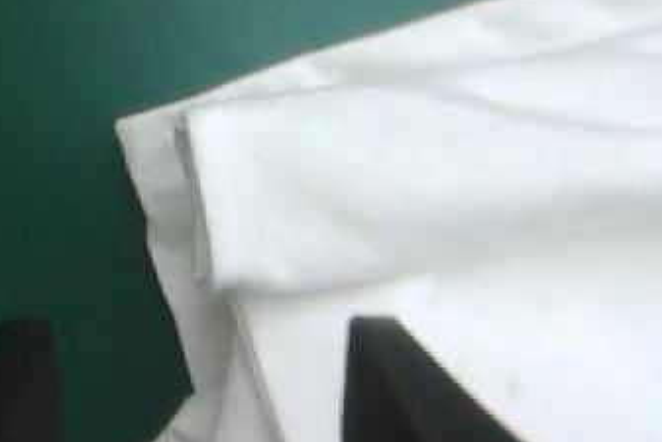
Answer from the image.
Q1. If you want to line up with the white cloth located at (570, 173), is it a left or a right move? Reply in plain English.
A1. My answer: right.

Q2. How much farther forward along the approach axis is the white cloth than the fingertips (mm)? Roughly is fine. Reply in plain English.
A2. 103 mm forward.

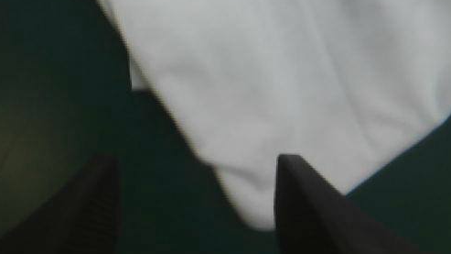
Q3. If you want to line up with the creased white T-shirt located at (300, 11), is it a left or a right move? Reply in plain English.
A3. My answer: right.

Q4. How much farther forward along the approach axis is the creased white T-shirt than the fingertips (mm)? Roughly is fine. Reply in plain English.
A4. 141 mm forward.

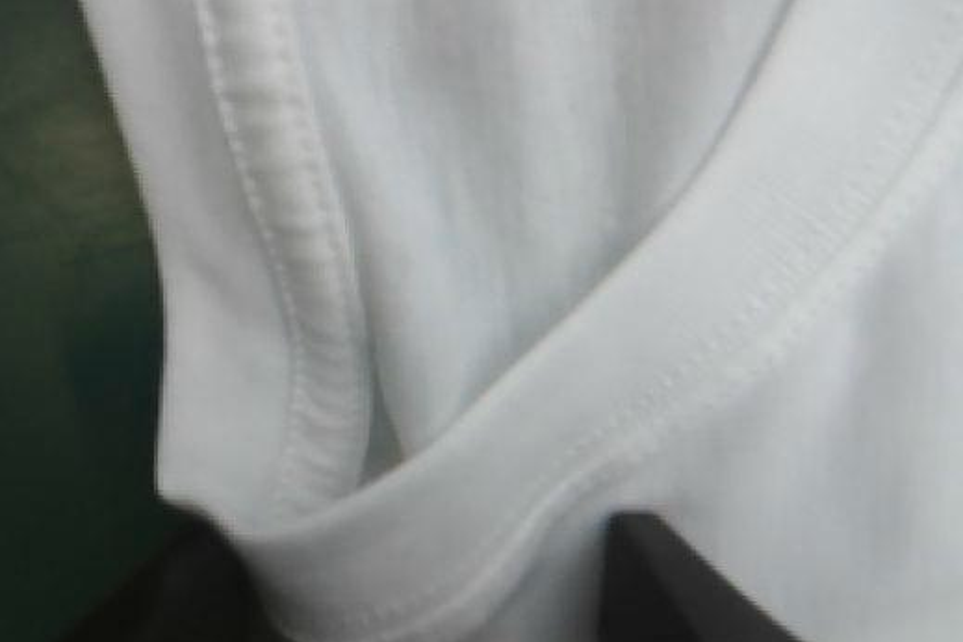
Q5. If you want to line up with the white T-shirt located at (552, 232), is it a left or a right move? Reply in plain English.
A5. My answer: right.

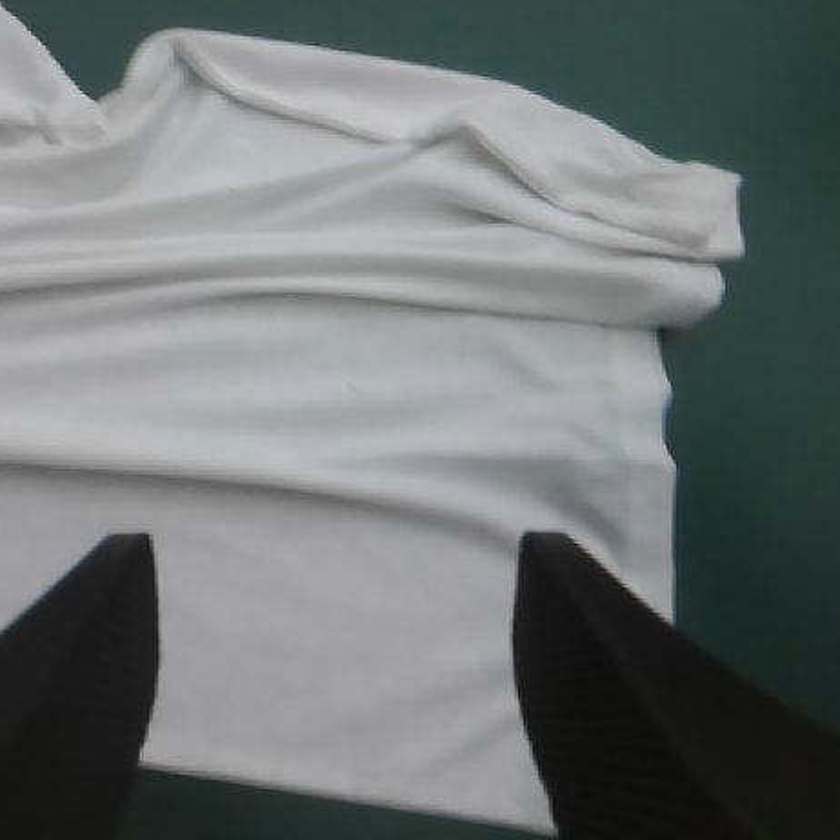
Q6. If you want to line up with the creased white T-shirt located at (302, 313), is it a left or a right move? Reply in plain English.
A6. My answer: left.

